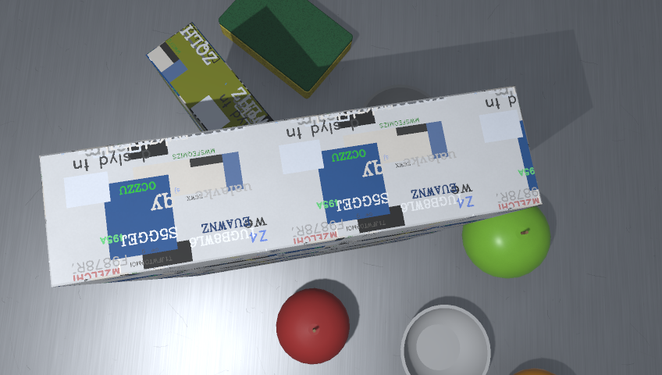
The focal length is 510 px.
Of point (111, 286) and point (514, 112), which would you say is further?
point (111, 286)

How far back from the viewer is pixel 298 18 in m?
0.508

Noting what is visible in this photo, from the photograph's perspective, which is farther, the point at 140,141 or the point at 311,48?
the point at 311,48

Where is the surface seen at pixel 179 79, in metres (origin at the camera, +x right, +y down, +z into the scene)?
(-0.097, -0.069, 0.329)

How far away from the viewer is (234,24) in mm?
503

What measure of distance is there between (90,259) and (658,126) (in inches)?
22.37

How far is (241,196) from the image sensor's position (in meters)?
0.206

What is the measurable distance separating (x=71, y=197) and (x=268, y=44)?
0.335 meters

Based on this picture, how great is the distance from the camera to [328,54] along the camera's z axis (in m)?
0.504

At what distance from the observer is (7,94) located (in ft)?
1.663

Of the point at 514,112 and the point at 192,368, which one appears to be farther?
the point at 192,368

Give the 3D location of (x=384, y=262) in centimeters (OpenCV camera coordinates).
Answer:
(5.3, 7.3, 50.4)

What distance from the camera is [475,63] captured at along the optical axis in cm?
54.3

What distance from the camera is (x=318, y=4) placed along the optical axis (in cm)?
54.2

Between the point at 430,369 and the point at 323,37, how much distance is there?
1.106ft

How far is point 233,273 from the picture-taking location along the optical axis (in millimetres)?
494

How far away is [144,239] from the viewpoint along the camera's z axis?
0.660ft

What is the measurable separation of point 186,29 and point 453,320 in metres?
0.349

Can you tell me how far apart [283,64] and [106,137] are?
0.621ft

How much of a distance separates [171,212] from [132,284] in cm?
32.0

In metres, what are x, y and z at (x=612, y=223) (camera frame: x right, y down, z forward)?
(0.288, 0.037, 0.525)
